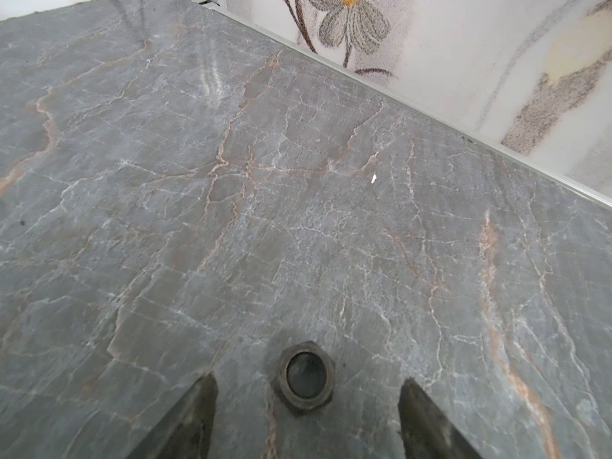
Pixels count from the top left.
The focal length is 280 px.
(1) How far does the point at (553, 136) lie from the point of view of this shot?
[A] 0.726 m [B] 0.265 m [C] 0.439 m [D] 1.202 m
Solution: B
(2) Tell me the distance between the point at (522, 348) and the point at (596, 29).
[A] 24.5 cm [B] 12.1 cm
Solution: A
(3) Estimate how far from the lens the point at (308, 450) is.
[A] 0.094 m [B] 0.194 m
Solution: A
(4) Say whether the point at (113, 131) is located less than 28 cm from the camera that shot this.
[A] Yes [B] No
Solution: A
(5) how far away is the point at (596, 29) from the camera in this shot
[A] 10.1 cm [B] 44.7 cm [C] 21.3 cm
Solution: C
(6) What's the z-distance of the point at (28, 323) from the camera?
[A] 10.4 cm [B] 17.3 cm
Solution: A
